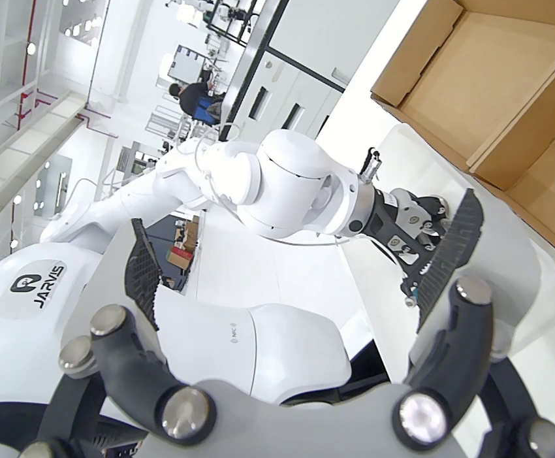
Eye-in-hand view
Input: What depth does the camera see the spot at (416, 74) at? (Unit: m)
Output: 0.55 m
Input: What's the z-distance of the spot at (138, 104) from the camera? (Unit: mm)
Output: 6006 mm
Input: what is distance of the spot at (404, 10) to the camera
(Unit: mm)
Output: 661 mm
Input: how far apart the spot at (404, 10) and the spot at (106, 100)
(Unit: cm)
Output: 665 cm
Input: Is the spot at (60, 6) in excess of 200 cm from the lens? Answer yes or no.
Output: Yes
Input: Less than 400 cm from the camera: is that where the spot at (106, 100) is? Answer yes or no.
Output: No
